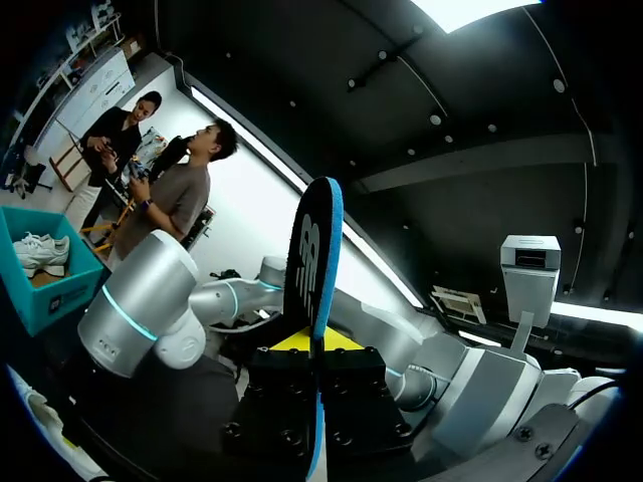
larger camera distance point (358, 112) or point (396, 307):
Point (396, 307).
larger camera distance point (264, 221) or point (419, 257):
Point (419, 257).
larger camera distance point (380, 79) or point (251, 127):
Point (251, 127).
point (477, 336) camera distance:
3.13 m.
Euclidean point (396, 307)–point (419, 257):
1.24 m.
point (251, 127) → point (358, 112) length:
1.45 m.
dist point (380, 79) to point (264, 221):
2.45 m.
